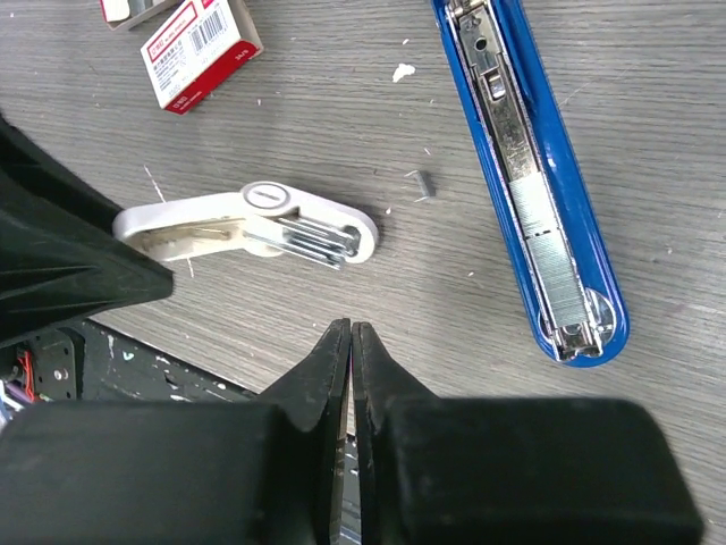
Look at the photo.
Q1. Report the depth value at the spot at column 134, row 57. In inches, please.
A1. 10.9 inches

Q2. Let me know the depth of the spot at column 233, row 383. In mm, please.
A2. 290 millimeters

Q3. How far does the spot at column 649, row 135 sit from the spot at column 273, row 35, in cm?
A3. 17.9 centimeters

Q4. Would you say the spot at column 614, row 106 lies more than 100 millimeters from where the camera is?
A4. yes

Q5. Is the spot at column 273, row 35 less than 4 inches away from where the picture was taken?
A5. no

